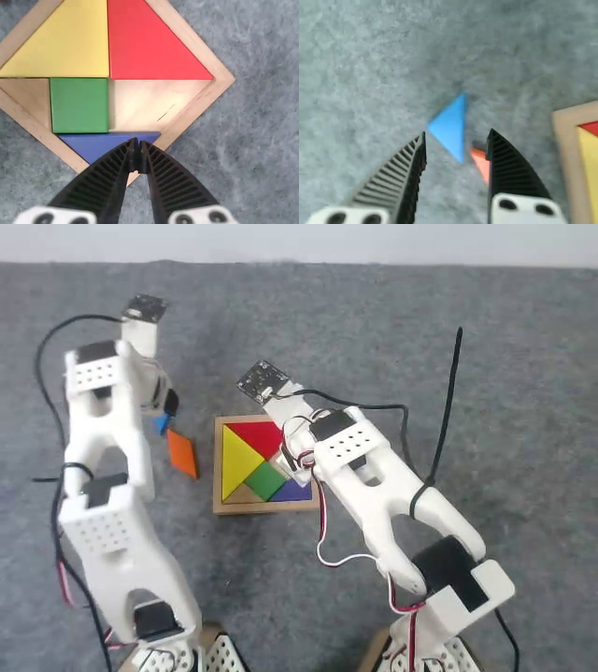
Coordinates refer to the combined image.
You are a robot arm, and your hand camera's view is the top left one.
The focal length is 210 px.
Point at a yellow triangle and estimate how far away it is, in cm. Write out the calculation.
Location: (70, 46)
Edges: (54, 11), (54, 76)
Apparent size = 76 − 11 = 65 px
Real size ≈ 3.9 cm
Distance = focal length × real size ÷ apparent size = 210 × 3.9 ÷ 65 = 12.6 cm
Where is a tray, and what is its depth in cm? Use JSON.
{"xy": [224, 80], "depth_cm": 14.3}
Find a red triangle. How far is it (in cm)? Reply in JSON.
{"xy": [145, 46], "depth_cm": 13.5}
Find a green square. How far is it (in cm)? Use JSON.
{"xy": [78, 105], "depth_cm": 13.8}
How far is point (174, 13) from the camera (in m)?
0.13
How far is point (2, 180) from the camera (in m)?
0.15
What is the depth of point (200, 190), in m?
0.09
